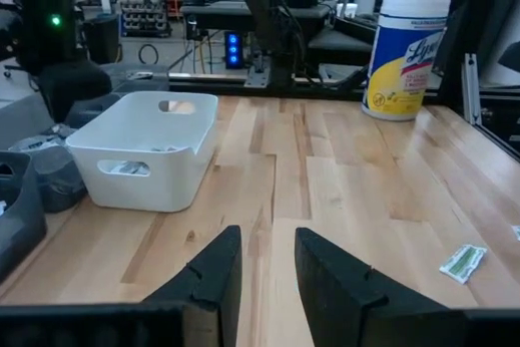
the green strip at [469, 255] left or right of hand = right
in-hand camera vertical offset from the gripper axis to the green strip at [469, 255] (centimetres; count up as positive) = -11.8
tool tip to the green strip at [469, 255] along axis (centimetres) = 17.6
